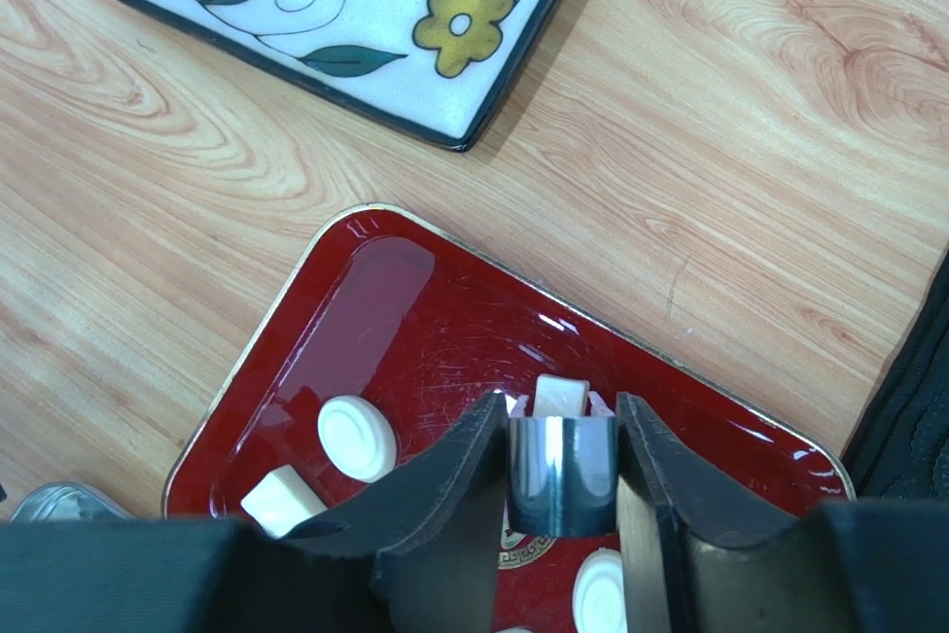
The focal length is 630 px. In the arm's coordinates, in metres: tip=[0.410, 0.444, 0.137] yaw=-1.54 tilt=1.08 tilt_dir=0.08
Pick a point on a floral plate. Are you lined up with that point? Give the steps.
Floral plate: at (426, 50)
Spot straight below the gripper: (585, 432)
Offset right in the picture ≈ -0.068 m
Offset up in the picture ≈ 0.166 m
Picture right, in the arm's axes = (cos(yaw), sin(yaw)) = (cos(-1.54), sin(-1.54)) = (0.031, -1.000)
Picture up, in the arm's axes = (-sin(yaw), cos(yaw)) = (1.000, 0.031)
Move = offset right × picture right + offset up × picture up = -0.068 × (0.031, -1.000) + 0.166 × (1.000, 0.031) = (0.164, 0.073) m
Target = tip + move = (0.410, 0.444) + (0.164, 0.073) = (0.574, 0.517) m
Distance to move = √(0.164² + 0.073²) = 0.180 m
Lined up (within 0.02 m)? 0.180 ≥ 0.02, so no
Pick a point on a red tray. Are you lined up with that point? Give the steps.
Red tray: at (383, 304)
Spot straight below the gripper: (585, 432)
Offset right in the picture ≈ -0.086 m
Offset up in the picture ≈ 0.055 m
Picture right, in the arm's axes = (cos(yaw), sin(yaw)) = (cos(-1.54), sin(-1.54)) = (0.031, -1.000)
Picture up, in the arm's axes = (-sin(yaw), cos(yaw)) = (1.000, 0.031)
Move = offset right × picture right + offset up × picture up = -0.086 × (0.031, -1.000) + 0.055 × (1.000, 0.031) = (0.052, 0.088) m
Target = tip + move = (0.410, 0.444) + (0.052, 0.088) = (0.462, 0.532) m
Distance to move = √(0.052² + 0.088²) = 0.102 m
Lined up (within 0.02 m)? 0.102 ≥ 0.02, so no
